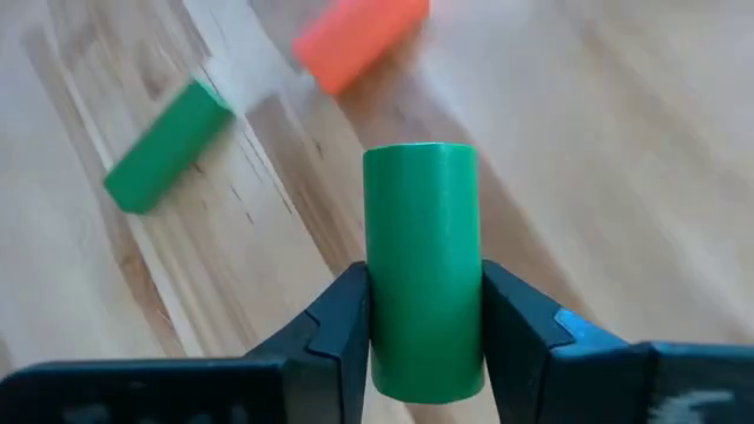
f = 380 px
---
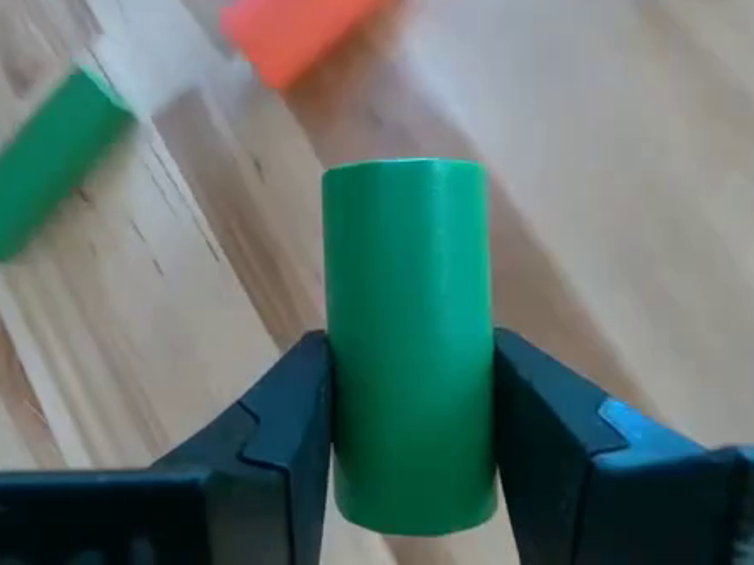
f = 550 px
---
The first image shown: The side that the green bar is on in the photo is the left.
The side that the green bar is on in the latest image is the left.
